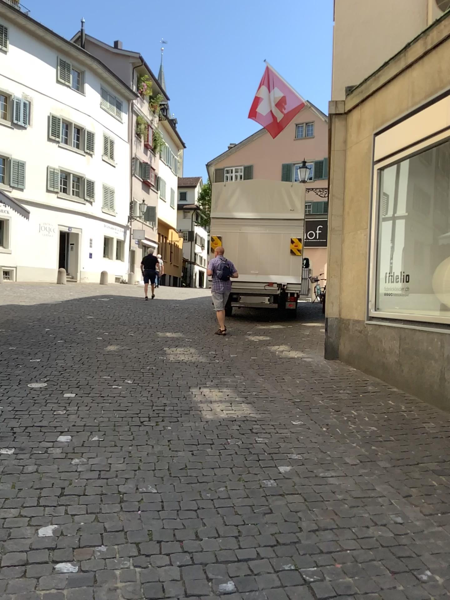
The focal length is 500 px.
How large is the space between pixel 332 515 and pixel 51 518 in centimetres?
155

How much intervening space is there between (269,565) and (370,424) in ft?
7.64

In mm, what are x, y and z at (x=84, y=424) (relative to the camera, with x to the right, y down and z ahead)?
(-1164, 1035, 4098)

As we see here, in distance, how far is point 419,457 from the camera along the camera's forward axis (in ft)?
12.2

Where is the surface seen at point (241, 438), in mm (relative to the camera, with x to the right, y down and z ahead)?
(123, 1116, 3973)

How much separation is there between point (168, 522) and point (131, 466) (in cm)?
76

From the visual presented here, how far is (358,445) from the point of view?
3.92 meters

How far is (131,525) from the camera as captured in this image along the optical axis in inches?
103

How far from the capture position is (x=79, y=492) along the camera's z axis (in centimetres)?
294

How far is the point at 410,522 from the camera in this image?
2.81 metres

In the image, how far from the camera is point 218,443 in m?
3.85

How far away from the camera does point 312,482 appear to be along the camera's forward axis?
3.25 m

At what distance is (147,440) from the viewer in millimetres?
3816

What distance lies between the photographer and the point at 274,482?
3.22m

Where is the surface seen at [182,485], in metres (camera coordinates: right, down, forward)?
(-0.27, 1.17, 3.11)
